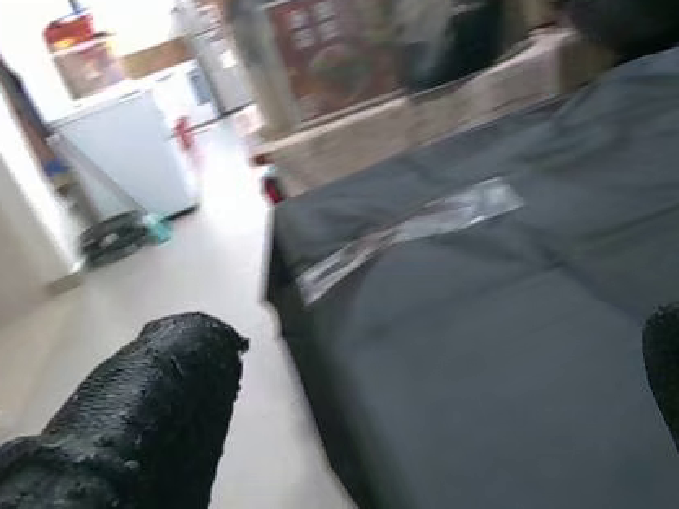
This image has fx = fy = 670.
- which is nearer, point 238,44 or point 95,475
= point 95,475
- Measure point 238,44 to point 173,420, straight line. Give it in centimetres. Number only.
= 103.4
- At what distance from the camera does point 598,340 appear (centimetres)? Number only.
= 29.8
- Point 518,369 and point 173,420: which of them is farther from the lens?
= point 518,369
